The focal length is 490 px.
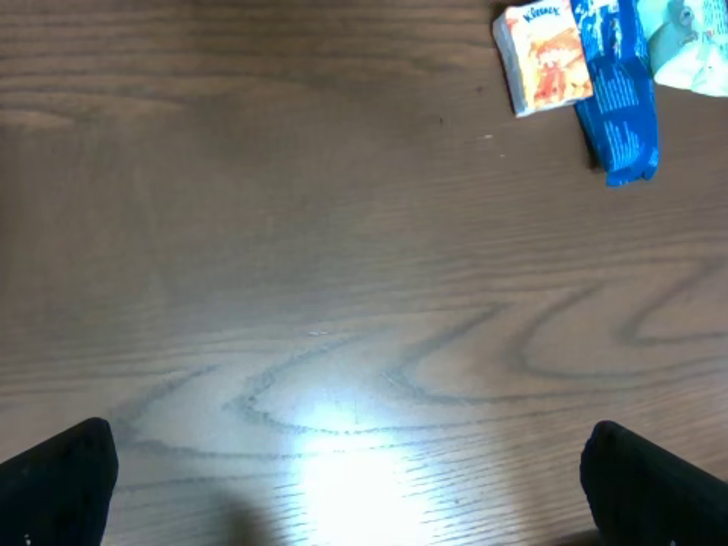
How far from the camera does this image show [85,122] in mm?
324

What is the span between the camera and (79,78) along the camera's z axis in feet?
1.059

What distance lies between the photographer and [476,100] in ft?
1.238

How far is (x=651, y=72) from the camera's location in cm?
39.2

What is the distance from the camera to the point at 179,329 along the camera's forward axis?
1.119 feet

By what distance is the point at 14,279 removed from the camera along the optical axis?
31.9cm

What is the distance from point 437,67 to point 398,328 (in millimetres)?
198

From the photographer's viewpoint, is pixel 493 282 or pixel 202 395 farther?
pixel 493 282

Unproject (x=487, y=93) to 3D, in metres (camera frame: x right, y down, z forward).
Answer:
(0.094, -0.137, 0.379)

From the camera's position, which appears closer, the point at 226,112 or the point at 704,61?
the point at 226,112

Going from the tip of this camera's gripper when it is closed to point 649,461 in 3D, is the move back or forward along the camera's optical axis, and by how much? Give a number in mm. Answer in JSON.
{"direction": "back", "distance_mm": 18}

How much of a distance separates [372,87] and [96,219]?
216mm

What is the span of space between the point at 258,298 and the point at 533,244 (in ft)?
0.707

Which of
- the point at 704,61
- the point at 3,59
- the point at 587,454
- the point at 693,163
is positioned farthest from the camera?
the point at 693,163

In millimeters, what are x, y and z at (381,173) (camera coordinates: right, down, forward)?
(13, -73, 365)

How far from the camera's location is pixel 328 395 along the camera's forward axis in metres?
0.363

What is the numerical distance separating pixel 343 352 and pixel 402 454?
0.092 meters

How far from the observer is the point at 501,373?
1.277 ft

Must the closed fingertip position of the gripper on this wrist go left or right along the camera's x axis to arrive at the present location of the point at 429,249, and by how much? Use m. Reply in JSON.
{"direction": "right", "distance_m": 0.054}

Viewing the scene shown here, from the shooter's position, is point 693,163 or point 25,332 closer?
point 25,332

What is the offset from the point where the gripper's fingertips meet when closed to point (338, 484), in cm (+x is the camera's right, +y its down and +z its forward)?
(-1.4, 12.5, 27.2)

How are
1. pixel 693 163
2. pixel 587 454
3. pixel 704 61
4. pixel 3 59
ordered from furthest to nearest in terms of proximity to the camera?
pixel 693 163 → pixel 704 61 → pixel 3 59 → pixel 587 454

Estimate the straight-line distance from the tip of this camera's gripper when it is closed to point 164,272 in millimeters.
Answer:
280

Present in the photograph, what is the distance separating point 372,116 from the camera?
0.362 meters

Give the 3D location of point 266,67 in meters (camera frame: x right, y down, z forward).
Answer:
(-0.070, -0.146, 0.347)

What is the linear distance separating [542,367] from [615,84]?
0.222 metres

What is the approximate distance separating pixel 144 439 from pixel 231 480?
2.68 inches
